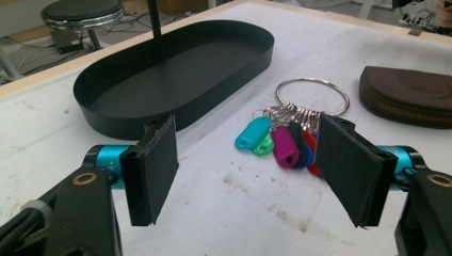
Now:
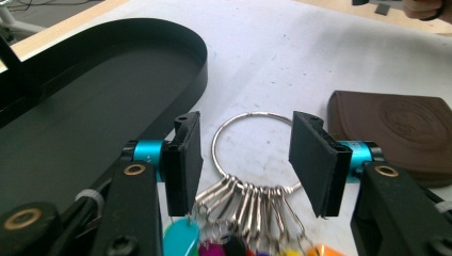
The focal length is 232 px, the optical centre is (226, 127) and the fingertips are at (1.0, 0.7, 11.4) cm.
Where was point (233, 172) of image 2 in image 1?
[291, 103]
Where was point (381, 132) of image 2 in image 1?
[399, 88]
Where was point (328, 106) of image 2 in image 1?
[361, 77]
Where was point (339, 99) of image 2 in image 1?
[369, 71]
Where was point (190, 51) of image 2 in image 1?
[257, 44]
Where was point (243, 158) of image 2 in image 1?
[298, 99]
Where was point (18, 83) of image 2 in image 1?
[154, 48]
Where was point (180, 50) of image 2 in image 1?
[250, 43]
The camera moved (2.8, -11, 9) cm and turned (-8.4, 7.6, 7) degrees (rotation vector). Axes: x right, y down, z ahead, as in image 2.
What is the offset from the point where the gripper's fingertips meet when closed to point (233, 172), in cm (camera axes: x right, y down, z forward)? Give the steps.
In image 1: (291, 103)
Lens distortion: small
Without the rotation = (291, 103) rotated by (8.4, -7.6, -7) degrees = (255, 63)
Shift in y = 63 - 172 = -109 px
Pixels from centre = 63 - 127 = -64 px
Depth = (focal length × move down - pixels from centre × move ahead) / shift = (232 × (-11) - (-64) × 9) / (-109) = (-2552 - (-576)) / (-109) = -1976 / (-109) = 18.1 cm
Right of the camera = (x - centre x) × depth / focal length = (233 - 226) × 18.1 / 232 = 0.5 cm
Down from the camera = (y - centre y) × depth / focal length = (172 - 127) × 18.1 / 232 = 3.5 cm
Offset = (right, down, depth) - fingertips = (0.5, 3.5, 18.1) - (1.0, 0.7, 11.4) = (-0.5, 2.8, 6.7) cm
Between the fingers? no
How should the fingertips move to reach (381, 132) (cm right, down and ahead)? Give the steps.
In image 1: (399, 88)
Lens distortion: small
Without the rotation = (399, 88) rotated by (8.4, -7.6, -7) degrees = (353, 38)
Shift in y = 38 - 132 = -94 px
Pixels from centre = 38 - 127 = -89 px
Depth = (focal length × move down - pixels from centre × move ahead) / shift = (232 × (-11) - (-89) × 9) / (-94) = (-2552 - (-801)) / (-94) = -1751 / (-94) = 18.6 cm
Right of the camera = (x - centre x) × depth / focal length = (381 - 226) × 18.6 / 232 = 12.4 cm
Down from the camera = (y - centre y) × depth / focal length = (132 - 127) × 18.6 / 232 = 0.4 cm
Offset = (right, down, depth) - fingertips = (12.4, 0.4, 18.6) - (1.0, 0.7, 11.4) = (11.4, -0.3, 7.2) cm
Between the fingers? no
